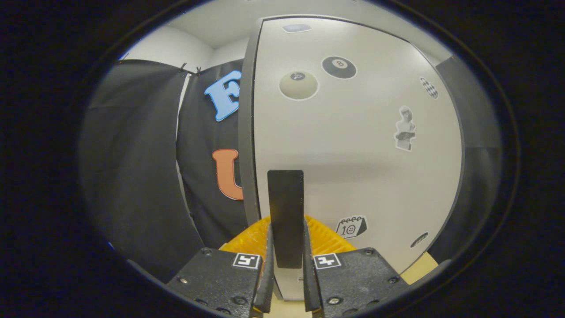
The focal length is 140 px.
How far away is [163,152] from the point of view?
2.568ft

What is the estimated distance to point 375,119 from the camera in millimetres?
145

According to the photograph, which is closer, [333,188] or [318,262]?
[318,262]

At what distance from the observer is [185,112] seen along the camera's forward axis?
88.9 cm

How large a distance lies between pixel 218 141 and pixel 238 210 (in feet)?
1.82

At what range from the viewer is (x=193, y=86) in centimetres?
87.9

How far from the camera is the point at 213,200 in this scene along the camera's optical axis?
92.7 centimetres

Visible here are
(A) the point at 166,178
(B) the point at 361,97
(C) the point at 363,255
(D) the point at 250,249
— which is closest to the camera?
(C) the point at 363,255

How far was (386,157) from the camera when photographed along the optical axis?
14.8 cm

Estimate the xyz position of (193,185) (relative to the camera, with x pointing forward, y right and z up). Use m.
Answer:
(0.931, -0.714, -0.183)

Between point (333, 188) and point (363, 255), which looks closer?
point (363, 255)

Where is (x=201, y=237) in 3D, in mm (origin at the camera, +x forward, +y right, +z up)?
(966, -751, -738)

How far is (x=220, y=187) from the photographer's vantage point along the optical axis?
908 mm

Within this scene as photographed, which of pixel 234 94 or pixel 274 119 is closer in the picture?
pixel 274 119

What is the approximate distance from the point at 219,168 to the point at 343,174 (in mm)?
900

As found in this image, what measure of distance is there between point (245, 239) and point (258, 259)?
36 millimetres

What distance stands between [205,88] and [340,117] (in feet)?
3.94

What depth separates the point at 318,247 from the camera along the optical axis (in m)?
0.09

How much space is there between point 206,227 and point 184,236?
251 millimetres

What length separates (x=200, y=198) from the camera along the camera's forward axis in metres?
0.94

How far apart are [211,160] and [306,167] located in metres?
0.92

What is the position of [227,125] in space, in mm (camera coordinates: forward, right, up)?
(876, -397, 303)

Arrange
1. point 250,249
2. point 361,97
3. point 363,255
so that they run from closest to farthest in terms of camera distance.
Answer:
point 363,255
point 250,249
point 361,97
